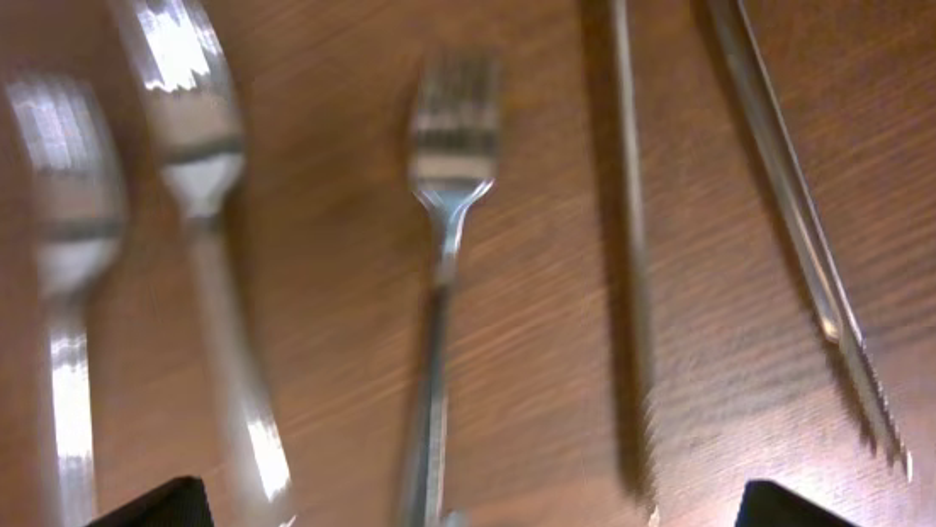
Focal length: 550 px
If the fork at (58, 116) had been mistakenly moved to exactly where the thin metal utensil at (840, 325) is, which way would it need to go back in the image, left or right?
left
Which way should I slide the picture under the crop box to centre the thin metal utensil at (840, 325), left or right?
left
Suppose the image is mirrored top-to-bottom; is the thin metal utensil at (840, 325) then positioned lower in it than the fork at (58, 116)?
no
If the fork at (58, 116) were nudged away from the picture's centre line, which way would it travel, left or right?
left
